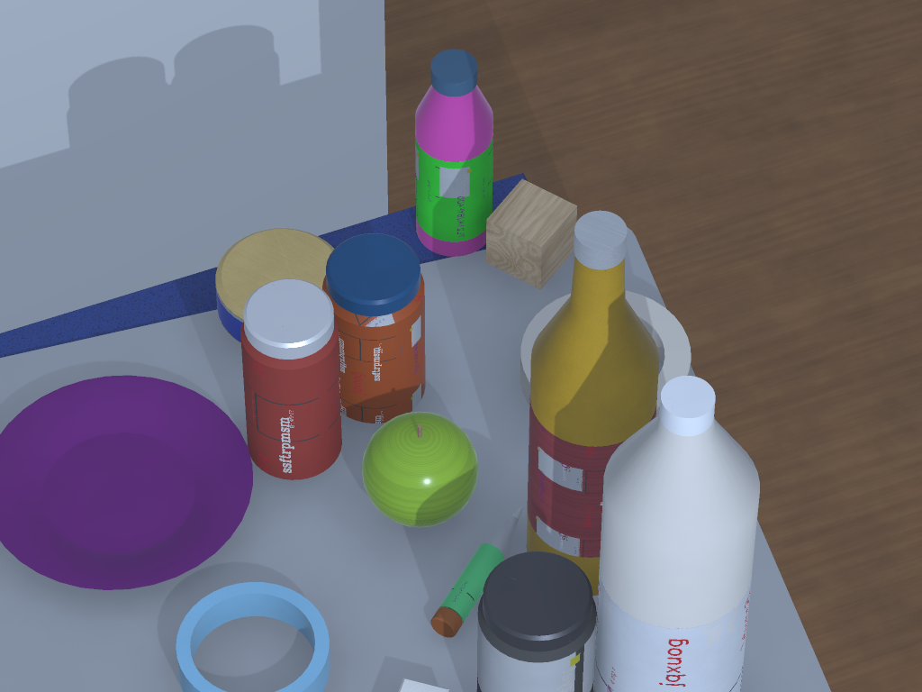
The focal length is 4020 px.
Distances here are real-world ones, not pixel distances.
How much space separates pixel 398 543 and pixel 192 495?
13.5cm

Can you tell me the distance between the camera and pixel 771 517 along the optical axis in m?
3.386

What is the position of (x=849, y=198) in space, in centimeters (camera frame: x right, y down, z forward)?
(35.0, -13.3, 361.5)

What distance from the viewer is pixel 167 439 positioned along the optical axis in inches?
100.95

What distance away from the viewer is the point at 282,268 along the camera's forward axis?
2.617 m

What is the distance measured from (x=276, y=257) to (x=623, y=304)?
367 millimetres

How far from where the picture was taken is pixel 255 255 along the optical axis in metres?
2.624

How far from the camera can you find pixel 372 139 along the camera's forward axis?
3.084 metres

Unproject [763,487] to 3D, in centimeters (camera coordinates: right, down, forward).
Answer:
(25.7, 12.0, 340.6)

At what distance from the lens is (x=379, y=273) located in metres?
2.499

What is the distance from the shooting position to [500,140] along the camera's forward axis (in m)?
3.660

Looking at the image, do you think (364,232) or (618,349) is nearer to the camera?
(618,349)

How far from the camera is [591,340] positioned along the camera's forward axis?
7.642 feet

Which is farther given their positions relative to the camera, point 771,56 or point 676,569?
point 771,56

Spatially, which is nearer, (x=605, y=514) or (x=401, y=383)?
(x=605, y=514)

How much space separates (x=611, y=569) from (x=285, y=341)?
284 mm

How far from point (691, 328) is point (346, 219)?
1.585ft
